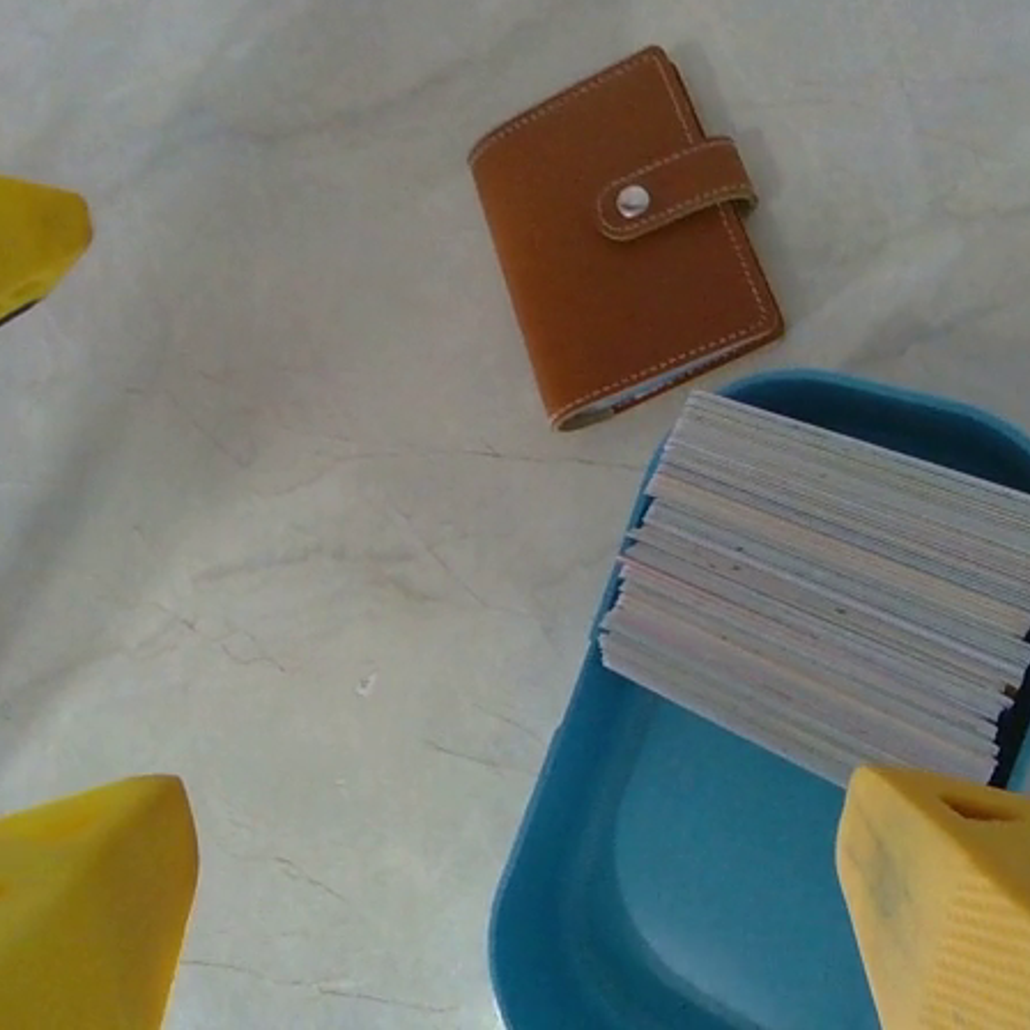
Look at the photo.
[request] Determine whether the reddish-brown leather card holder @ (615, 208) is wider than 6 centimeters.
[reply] yes
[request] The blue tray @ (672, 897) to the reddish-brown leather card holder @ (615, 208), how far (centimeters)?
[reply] 20.0 centimeters
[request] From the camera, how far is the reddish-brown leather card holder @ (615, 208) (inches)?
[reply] 10.8 inches
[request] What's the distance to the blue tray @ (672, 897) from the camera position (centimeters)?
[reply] 24.8 centimeters
